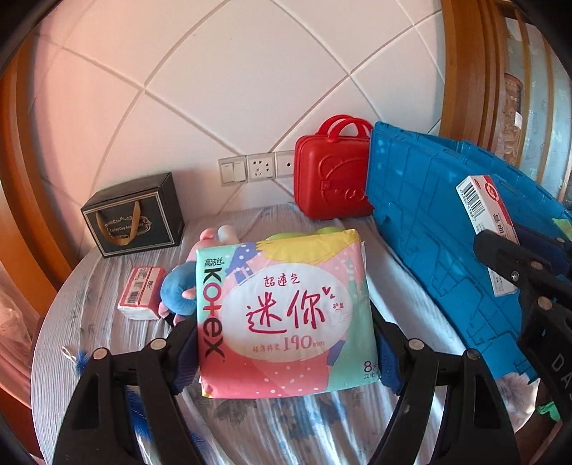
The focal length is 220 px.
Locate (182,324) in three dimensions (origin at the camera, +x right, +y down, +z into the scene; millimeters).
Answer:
(-44, 36, 84)

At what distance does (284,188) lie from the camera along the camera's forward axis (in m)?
0.683

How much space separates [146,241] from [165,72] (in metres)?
0.457

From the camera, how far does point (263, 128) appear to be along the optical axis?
55.5 centimetres

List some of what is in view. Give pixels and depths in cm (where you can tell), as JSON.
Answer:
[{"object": "Kotex pad pack", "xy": [286, 318], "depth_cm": 8.4}, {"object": "dark gift bag", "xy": [133, 214], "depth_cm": 44.4}, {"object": "table", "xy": [89, 322]}, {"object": "tiled wall", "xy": [232, 89], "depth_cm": 46.4}, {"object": "red toy suitcase", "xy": [332, 178], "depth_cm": 53.1}]

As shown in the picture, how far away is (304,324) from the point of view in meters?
0.082

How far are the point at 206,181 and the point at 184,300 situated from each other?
1.281 feet

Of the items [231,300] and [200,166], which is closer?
[231,300]

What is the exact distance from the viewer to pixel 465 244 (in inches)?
9.72

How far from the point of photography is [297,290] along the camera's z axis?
88 mm

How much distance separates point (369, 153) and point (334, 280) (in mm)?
478

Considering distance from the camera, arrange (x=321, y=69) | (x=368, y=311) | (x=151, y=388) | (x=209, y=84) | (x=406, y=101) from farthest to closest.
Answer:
(x=406, y=101), (x=321, y=69), (x=209, y=84), (x=368, y=311), (x=151, y=388)

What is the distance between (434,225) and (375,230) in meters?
0.269

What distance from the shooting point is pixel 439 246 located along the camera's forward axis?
0.305 metres

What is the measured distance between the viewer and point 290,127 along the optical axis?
57.3cm

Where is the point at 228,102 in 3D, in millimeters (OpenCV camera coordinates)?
(-148, -366, 483)

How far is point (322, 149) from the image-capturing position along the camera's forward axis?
1.613 feet
